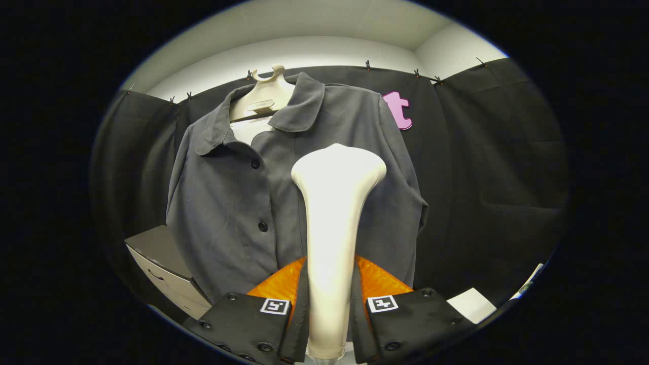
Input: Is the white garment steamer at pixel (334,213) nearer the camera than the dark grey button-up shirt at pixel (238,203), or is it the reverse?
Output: the white garment steamer
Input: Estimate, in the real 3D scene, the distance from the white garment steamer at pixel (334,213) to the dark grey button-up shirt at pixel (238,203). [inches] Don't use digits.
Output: seven inches
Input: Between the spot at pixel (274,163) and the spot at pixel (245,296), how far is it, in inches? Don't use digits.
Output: seven inches
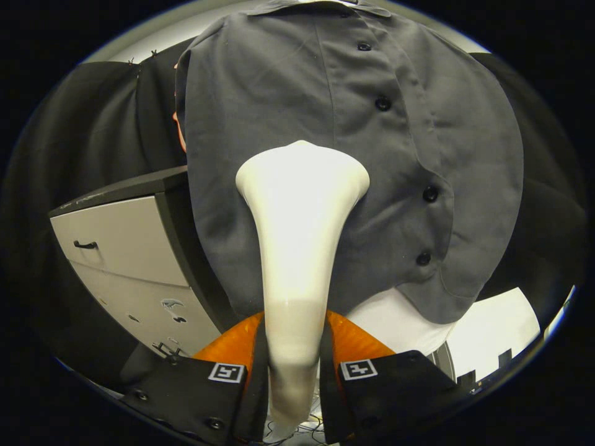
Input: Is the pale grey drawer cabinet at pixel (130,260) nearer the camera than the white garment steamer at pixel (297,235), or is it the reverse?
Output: the white garment steamer
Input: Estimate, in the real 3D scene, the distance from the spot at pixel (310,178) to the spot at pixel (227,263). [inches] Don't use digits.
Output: five inches
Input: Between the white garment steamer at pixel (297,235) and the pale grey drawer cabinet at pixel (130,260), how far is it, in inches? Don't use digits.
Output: eleven inches
